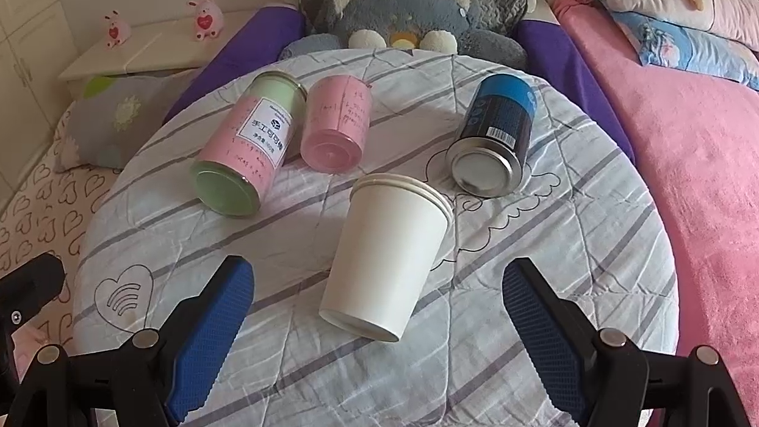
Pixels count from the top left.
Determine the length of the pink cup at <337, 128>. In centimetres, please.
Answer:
Somewhere around 9.0 centimetres.
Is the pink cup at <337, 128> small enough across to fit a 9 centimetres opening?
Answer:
Yep.
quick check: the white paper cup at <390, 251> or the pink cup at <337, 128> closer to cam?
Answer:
Should be the white paper cup.
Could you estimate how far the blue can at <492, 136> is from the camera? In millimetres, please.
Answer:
About 277 millimetres from the camera.
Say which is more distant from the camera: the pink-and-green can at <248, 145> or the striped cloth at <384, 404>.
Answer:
Looks like the pink-and-green can.
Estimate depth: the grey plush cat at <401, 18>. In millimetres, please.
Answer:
894 millimetres or so.
